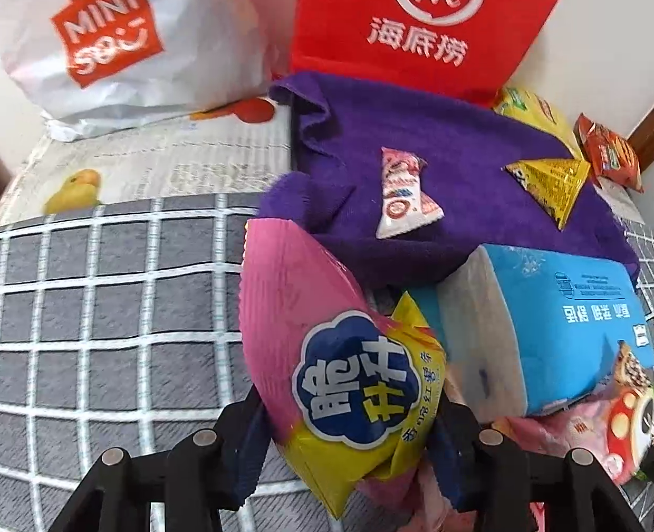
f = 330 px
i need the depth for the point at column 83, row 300 About 151 millimeters
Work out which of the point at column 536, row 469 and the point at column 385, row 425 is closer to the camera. The point at column 536, row 469
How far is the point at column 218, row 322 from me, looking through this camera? About 161 millimeters
